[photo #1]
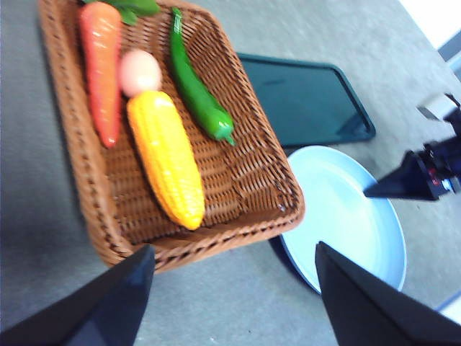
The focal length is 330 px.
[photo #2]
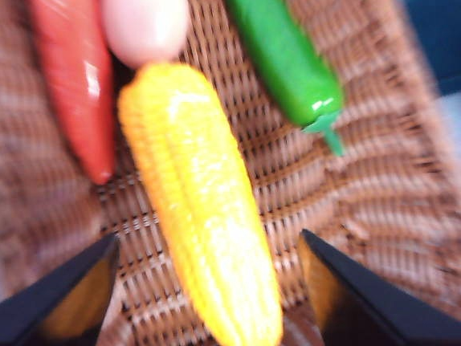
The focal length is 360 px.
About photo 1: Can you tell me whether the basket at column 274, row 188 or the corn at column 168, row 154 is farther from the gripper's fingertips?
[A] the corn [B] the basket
[B]
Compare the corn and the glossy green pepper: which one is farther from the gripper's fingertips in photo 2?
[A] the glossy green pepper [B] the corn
[A]
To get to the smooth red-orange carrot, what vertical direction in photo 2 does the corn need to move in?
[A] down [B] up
[B]
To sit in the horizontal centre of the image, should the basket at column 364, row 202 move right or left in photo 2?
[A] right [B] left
[B]
